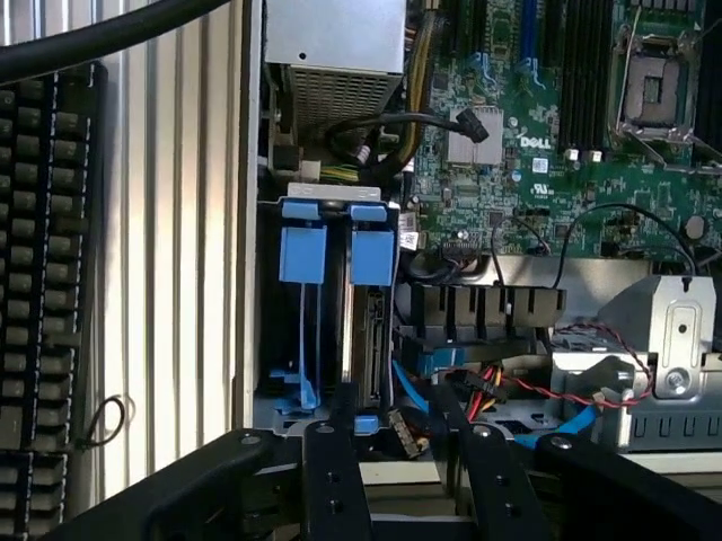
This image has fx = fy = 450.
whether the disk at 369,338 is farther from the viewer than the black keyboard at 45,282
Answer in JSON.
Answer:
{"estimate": false}
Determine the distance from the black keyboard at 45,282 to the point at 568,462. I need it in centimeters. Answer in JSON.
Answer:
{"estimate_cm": 35.4}
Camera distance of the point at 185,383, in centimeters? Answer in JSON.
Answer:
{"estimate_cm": 37.0}
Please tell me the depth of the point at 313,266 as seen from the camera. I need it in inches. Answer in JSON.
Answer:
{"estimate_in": 8.5}
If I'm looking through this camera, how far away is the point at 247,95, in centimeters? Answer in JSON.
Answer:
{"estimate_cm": 19.1}
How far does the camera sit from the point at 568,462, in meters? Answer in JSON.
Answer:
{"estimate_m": 0.097}
